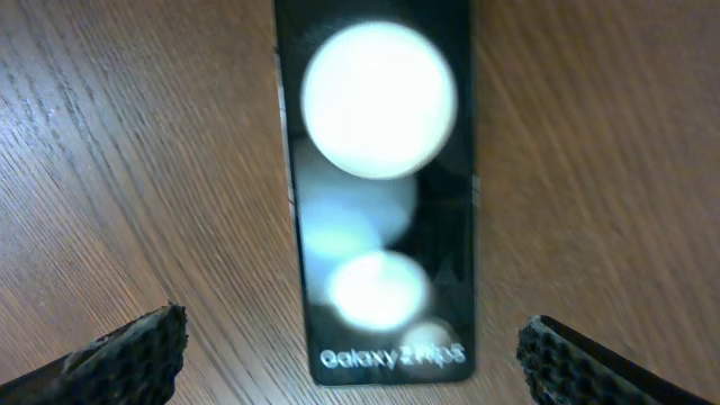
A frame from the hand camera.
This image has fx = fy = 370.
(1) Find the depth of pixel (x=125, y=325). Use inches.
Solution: 7 in
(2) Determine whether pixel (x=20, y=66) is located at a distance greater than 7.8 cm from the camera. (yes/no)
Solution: Yes
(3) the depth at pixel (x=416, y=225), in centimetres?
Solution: 15 cm
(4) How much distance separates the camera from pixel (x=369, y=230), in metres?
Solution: 0.15 m
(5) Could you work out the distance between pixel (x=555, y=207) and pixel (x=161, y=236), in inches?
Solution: 7 in
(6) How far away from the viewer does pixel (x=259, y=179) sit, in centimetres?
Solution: 15 cm
